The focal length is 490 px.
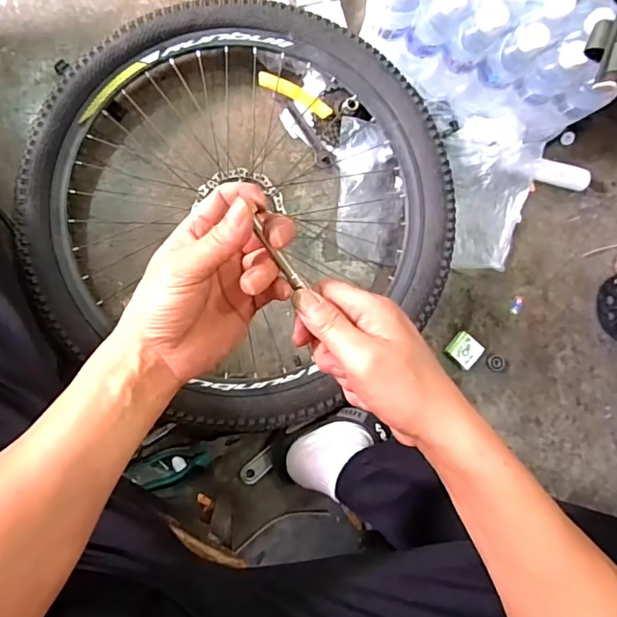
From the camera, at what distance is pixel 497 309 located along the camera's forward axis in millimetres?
882

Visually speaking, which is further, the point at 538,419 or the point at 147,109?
the point at 538,419

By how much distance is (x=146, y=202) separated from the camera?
0.77m

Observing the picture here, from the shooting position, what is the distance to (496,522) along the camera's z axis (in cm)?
31.8

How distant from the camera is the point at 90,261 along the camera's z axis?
0.73m

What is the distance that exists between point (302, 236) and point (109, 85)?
0.38 m

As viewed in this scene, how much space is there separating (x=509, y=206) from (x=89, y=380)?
76.6 centimetres

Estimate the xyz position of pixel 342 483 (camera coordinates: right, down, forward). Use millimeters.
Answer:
(39, 219, 644)

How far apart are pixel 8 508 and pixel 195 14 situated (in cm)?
71.9

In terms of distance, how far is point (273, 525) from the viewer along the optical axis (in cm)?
79.9

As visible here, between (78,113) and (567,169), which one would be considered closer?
(78,113)

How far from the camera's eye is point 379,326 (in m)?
0.32

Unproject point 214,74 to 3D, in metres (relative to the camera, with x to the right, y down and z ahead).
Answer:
(-0.160, -0.397, 0.791)

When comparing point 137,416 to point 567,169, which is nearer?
point 137,416

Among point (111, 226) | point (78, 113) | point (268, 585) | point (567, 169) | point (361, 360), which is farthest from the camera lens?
point (567, 169)

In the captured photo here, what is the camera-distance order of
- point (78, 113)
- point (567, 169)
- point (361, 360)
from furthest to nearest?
point (567, 169)
point (78, 113)
point (361, 360)

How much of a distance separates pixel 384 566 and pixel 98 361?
0.29 meters

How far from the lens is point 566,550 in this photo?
0.31 meters

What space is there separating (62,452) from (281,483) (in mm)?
532

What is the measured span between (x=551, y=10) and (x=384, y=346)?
64.6 cm

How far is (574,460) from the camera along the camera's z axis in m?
0.90

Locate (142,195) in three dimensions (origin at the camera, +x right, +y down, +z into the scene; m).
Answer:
(-0.275, -0.188, 0.772)

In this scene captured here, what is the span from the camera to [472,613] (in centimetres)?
39.1
